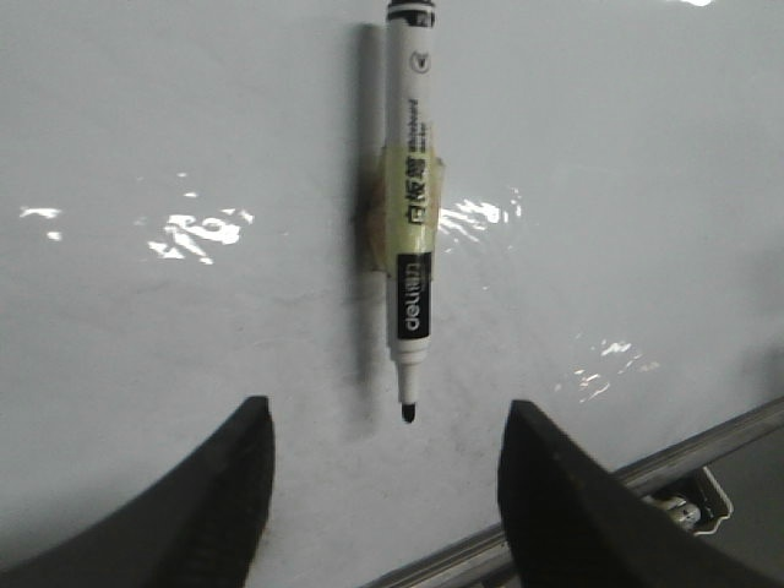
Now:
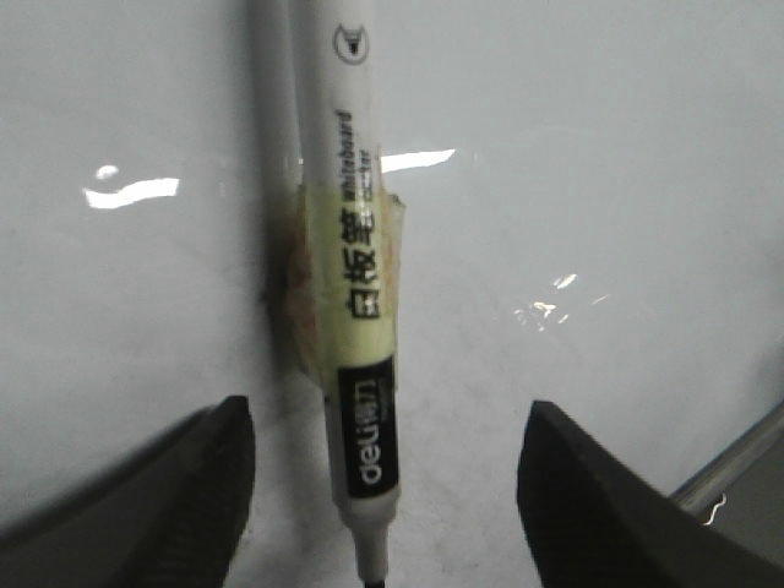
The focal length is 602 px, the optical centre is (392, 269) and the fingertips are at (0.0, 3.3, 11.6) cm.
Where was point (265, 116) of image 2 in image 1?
[363, 104]
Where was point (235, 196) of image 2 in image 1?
[342, 153]
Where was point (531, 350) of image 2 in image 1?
[532, 299]
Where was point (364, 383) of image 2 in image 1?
[412, 264]
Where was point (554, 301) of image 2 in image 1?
[553, 266]
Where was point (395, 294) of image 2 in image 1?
[435, 217]
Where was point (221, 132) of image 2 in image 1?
[337, 114]
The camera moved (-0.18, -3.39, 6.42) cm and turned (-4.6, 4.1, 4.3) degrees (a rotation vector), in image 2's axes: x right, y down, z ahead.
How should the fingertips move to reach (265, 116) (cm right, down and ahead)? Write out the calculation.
Same point in image 1: (363, 104)
Lens distortion: small
Without the rotation = (363, 104) rotated by (4.6, -4.1, -4.3) degrees = (304, 54)
Parallax in y = 54 - 116 = -62 px
Pixels from centre = 54 - 269 = -215 px
Depth = (focal length · move down - pixels from centre · move ahead) / parallax = (602 · (-3.39) - (-215) · 6.42) / (-62) = (-2040.78 - (-1380.3)) / (-62) = -660.48 / (-62) = 10.7 cm
Right of the camera = (x - centre x) · depth / focal length = (265 - 392) · 10.7 / 602 = -2.3 cm
Down from the camera = (y - centre y) · depth / focal length = (116 - 269) · 10.7 / 602 = -2.7 cm
From the fingertips = (right, down, depth) - fingertips = (-2.3, -2.7, 10.7) - (0.0, 3.3, 11.6) = (-2.3, -6.0, -0.9) cm
Between the fingers? no
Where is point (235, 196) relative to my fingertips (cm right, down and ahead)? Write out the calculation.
Same point in image 1: (342, 153)
Lens distortion: small
Without the rotation = (342, 153) rotated by (4.6, -4.1, -4.3) degrees = (286, 107)
Parallax in y = 107 - 196 = -89 px
Pixels from centre = 107 - 269 = -162 px
Depth = (focal length · move down - pixels from centre · move ahead) / parallax = (602 · (-3.39) - (-162) · 6.42) / (-89) = (-2040.78 - (-1040.04)) / (-89) = -1000.74 / (-89) = 11.2 cm
Right of the camera = (x - centre x) · depth / focal length = (235 - 392) · 11.2 / 602 = -2.9 cm
Down from the camera = (y - centre y) · depth / focal length = (196 - 269) · 11.2 / 602 = -1.4 cm
From the fingertips = (right, down, depth) - fingertips = (-2.9, -1.4, 11.2) - (0.0, 3.3, 11.6) = (-2.9, -4.7, -0.4) cm
Between the fingers? no
